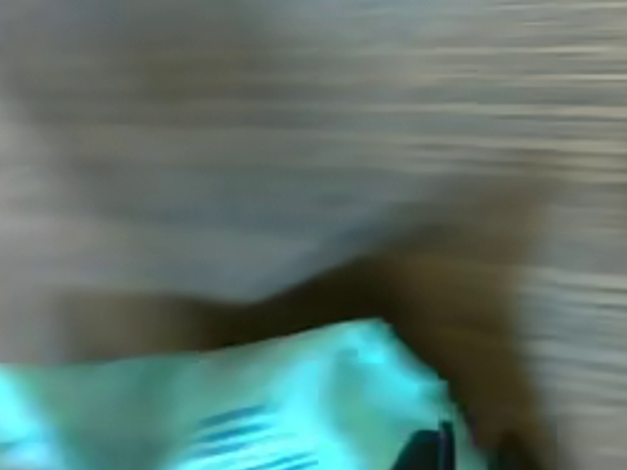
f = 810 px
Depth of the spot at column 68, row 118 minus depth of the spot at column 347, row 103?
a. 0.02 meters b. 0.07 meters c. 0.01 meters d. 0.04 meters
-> d
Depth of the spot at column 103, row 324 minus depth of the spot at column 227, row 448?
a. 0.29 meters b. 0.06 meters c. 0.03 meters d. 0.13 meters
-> b
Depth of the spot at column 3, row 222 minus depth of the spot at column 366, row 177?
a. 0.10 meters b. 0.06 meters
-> b
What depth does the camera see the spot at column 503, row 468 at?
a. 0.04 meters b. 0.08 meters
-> b
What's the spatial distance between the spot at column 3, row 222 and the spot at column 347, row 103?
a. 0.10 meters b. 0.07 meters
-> a
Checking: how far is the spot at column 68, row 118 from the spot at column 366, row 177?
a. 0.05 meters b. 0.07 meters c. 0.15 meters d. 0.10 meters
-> b
